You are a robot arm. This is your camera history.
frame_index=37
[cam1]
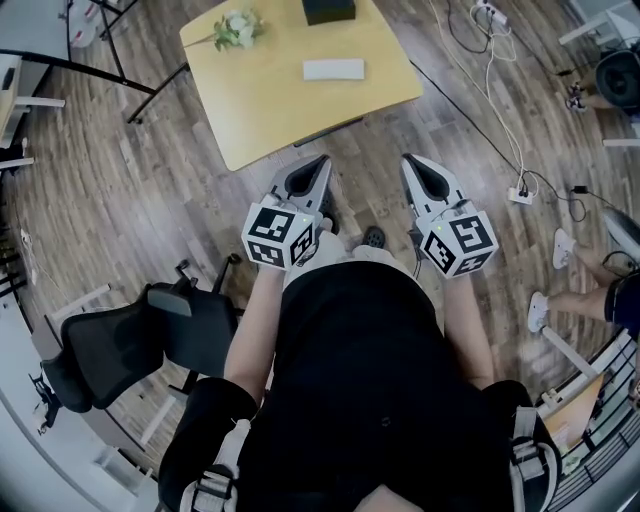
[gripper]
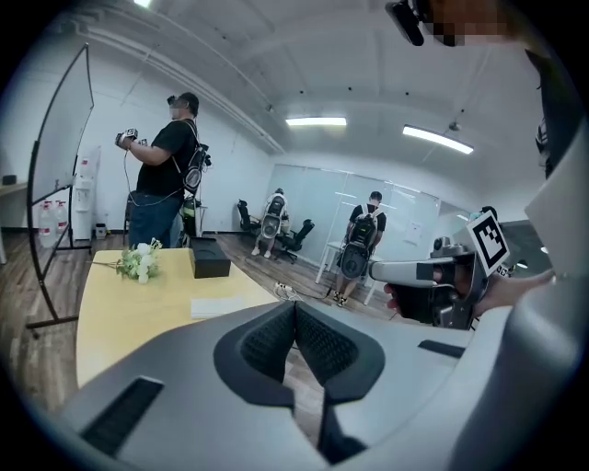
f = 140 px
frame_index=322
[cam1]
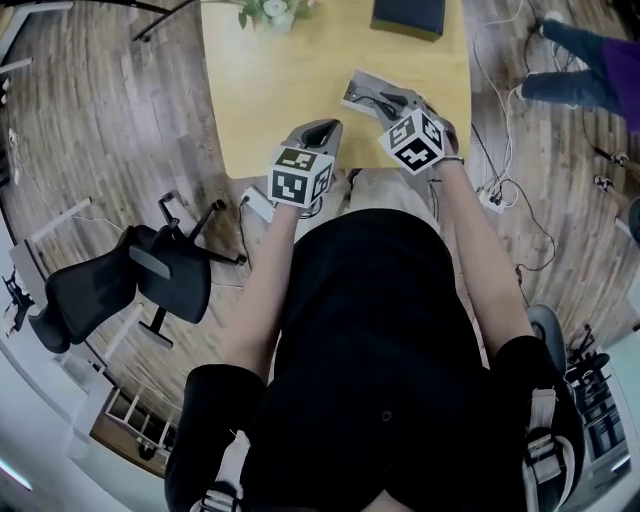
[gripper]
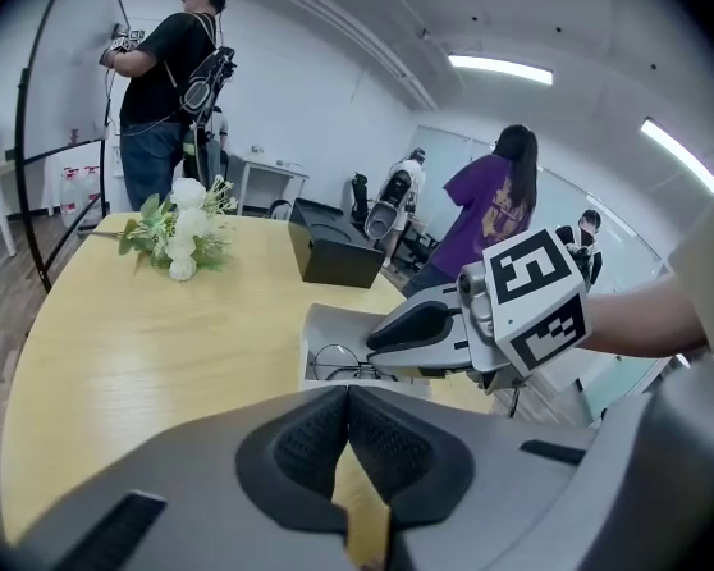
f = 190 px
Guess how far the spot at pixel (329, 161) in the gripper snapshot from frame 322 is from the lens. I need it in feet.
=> around 9.9 feet
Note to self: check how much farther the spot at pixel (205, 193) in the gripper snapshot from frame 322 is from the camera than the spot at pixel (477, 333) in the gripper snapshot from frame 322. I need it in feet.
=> around 0.2 feet
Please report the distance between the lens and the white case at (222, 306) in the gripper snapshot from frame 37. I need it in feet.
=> around 1.2 feet
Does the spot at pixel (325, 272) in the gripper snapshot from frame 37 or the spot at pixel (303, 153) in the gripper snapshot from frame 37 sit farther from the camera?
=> the spot at pixel (303, 153) in the gripper snapshot from frame 37
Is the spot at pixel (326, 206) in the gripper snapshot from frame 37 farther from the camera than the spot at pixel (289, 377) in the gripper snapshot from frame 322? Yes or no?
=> yes
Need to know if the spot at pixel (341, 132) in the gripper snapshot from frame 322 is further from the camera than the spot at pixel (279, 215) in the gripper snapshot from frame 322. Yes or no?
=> yes
